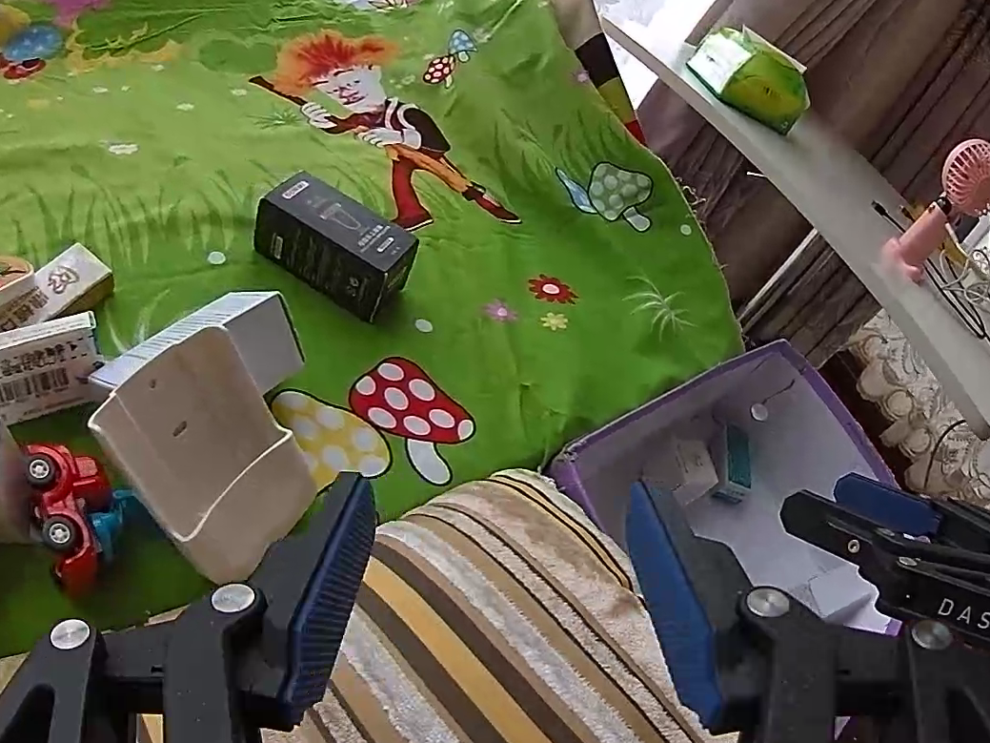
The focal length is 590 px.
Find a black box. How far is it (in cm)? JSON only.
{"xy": [318, 234], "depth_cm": 29.0}
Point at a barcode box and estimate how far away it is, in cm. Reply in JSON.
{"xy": [32, 371], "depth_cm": 18.1}
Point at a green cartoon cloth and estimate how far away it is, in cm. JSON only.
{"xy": [96, 66], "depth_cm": 36.5}
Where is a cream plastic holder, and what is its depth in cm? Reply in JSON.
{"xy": [197, 440], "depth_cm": 19.4}
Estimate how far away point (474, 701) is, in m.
0.138
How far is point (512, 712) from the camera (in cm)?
13.8
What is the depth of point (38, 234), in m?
0.253
